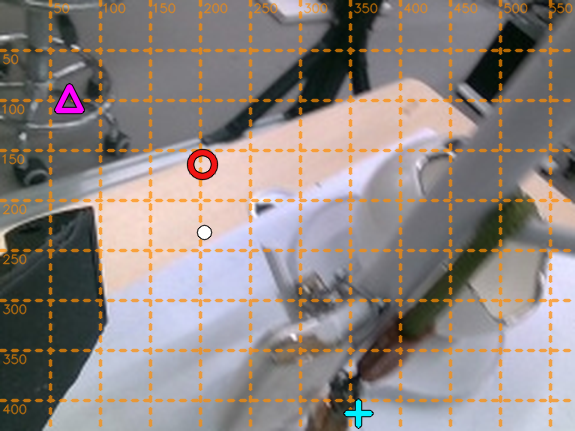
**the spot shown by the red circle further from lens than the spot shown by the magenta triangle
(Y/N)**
N.

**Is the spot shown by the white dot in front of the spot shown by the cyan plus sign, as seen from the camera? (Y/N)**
N.

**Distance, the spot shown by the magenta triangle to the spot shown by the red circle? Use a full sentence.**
The spot shown by the magenta triangle and the spot shown by the red circle are 84.9 cm apart.

